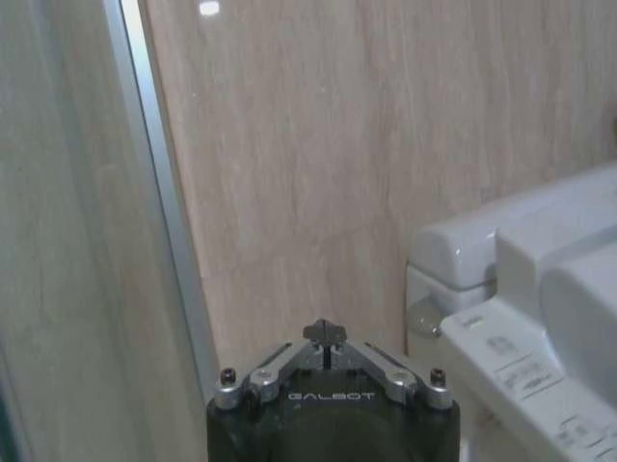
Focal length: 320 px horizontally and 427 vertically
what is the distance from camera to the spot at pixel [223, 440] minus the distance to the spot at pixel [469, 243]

about -340 mm

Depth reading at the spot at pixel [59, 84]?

about 430 mm

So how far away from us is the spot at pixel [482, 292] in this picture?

about 448 mm

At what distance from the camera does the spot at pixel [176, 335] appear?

about 489 mm

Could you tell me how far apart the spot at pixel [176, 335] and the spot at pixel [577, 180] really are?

about 662 mm

